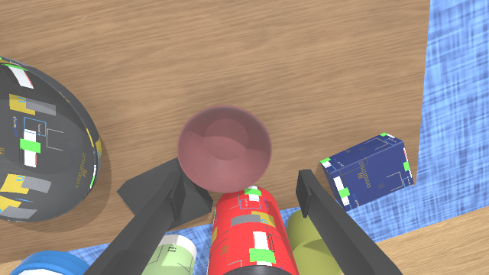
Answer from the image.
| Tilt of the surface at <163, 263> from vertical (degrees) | 0° |
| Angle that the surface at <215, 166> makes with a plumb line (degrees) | 36° |
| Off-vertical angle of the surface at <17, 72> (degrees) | 55° |
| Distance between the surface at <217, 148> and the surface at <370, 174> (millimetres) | 155 millimeters |
